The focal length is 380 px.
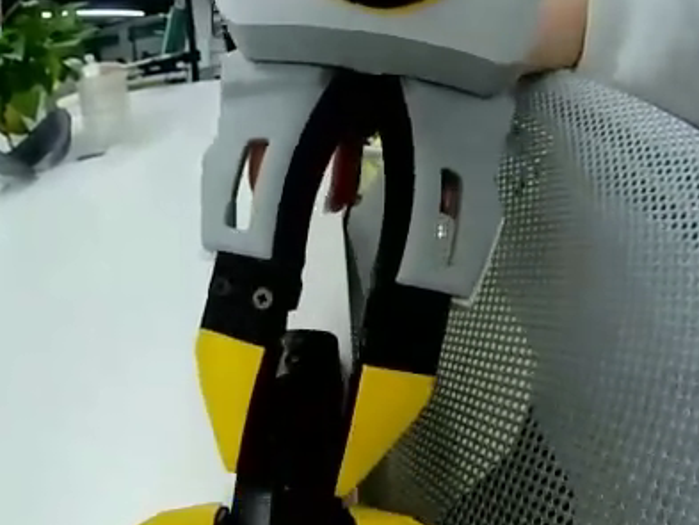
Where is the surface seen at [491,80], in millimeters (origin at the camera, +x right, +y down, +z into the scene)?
(37, -47, 83)

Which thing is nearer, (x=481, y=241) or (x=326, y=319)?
(x=481, y=241)

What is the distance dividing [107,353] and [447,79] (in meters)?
0.195

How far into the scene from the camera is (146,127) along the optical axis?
60.9 centimetres

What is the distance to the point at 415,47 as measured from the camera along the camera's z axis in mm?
77

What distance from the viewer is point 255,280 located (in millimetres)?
99

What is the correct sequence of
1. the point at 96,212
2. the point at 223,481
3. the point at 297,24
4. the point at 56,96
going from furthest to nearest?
the point at 56,96 > the point at 96,212 > the point at 223,481 > the point at 297,24

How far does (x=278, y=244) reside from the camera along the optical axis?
3.93 inches

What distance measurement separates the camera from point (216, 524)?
7.5 cm

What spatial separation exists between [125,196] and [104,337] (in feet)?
0.702

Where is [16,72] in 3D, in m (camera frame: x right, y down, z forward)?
(-0.477, -0.329, 0.350)

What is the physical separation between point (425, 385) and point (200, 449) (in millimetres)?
96

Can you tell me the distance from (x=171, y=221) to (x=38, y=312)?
0.442 feet

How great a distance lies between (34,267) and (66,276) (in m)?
0.046

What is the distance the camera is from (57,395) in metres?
0.136

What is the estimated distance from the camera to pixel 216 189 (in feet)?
0.325

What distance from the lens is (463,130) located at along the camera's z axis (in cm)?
9.4

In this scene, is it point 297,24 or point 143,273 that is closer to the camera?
point 297,24

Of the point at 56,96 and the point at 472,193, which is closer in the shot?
the point at 472,193

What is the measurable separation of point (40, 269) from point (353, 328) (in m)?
0.245

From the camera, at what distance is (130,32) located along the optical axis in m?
3.974

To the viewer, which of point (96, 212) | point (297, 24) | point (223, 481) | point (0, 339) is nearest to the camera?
point (297, 24)

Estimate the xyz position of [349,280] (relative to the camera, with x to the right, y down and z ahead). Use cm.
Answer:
(0.0, 1.2, 24.4)
